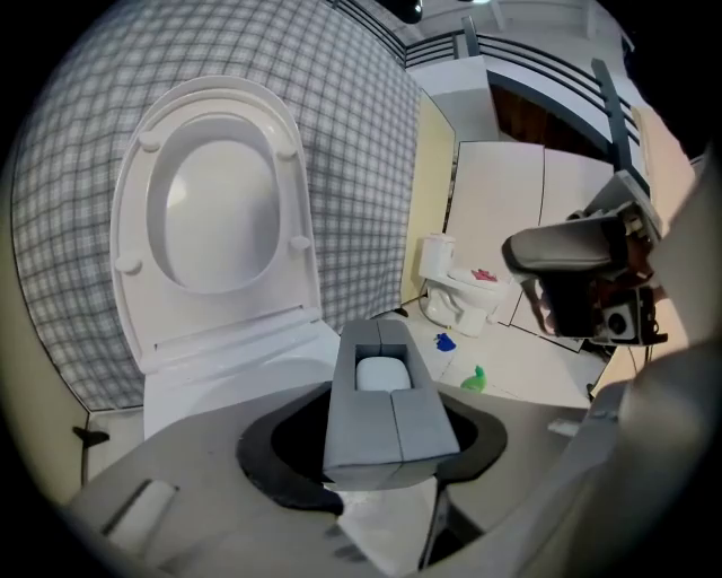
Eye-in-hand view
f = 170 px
The spot at pixel (326, 154) lies at roughly 0.53 m from the camera.
Along the camera's viewing axis, the spot at pixel (371, 306) is 1.06 m out.
Of the pair the spot at pixel (373, 140) and the spot at pixel (468, 274), the one farther out is the spot at pixel (468, 274).
